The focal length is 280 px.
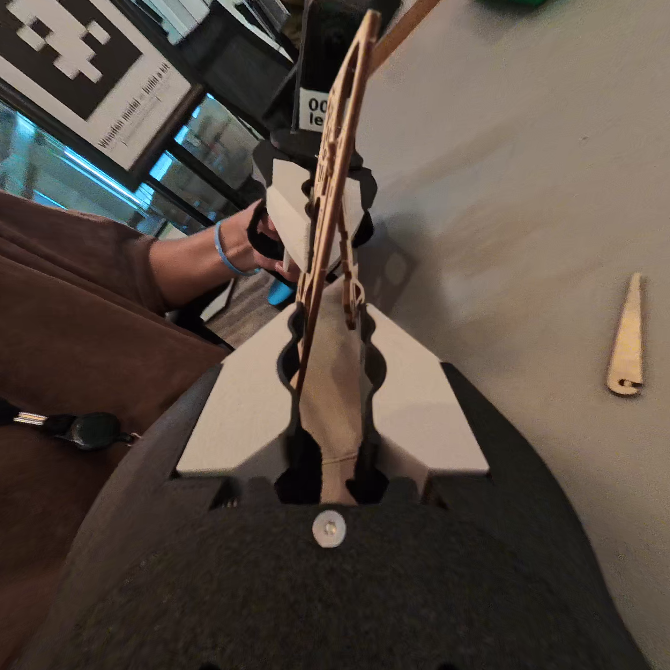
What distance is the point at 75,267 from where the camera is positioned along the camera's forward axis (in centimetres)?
30.2

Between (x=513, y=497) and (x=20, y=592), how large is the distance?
270 millimetres

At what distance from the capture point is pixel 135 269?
351mm

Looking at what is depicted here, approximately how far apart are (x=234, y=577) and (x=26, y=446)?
0.264 m

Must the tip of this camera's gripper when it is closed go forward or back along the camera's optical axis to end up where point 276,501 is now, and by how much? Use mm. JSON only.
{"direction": "back", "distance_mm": 95}

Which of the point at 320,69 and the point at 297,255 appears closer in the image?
the point at 297,255

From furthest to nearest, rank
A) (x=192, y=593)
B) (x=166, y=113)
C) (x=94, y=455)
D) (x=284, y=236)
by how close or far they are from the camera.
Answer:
(x=166, y=113)
(x=94, y=455)
(x=284, y=236)
(x=192, y=593)

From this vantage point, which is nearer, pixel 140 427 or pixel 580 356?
pixel 580 356

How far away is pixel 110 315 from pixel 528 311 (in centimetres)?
34.5

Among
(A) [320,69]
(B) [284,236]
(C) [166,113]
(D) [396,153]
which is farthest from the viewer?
(C) [166,113]

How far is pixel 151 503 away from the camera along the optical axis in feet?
0.187

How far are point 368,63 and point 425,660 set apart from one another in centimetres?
14.5

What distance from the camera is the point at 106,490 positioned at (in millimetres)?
59

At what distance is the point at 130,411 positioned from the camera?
0.253 meters

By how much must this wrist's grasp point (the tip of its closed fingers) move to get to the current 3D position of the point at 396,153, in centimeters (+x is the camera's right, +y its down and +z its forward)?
(7.0, -19.0, 16.4)

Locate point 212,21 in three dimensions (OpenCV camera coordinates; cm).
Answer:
(-46.3, -118.7, 106.4)

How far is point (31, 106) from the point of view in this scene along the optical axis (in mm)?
381

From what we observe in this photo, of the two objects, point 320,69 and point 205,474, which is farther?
point 320,69

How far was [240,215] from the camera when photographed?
1.016 ft

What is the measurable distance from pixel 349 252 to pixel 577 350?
10.6cm

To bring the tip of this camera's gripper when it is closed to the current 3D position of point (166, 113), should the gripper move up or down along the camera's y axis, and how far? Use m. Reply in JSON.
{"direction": "up", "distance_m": 0.357}

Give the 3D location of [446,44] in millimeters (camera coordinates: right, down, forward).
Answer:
(141, -368, 357)

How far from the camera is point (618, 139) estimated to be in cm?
14.9

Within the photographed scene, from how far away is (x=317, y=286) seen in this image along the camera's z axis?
0.410 feet

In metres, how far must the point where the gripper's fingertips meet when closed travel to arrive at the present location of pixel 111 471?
0.232

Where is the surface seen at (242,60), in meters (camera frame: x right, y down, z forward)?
(-0.370, -1.097, 1.124)

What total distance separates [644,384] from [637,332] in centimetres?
1.9
